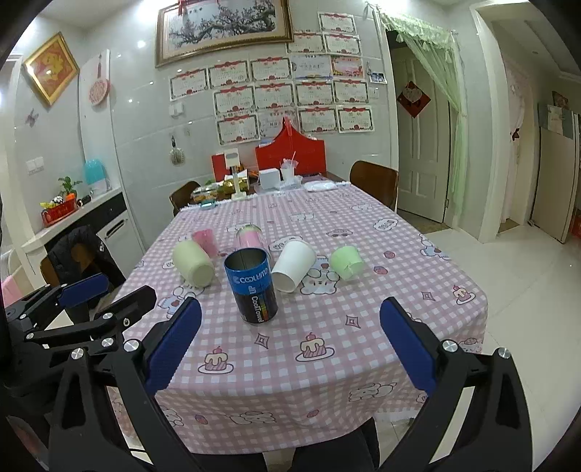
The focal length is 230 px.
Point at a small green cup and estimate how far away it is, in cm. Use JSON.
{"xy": [347, 262], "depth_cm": 39.9}
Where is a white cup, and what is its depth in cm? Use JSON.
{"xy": [294, 265], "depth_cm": 40.8}
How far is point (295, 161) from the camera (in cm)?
111.9
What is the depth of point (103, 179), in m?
1.219
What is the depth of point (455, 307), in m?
0.305
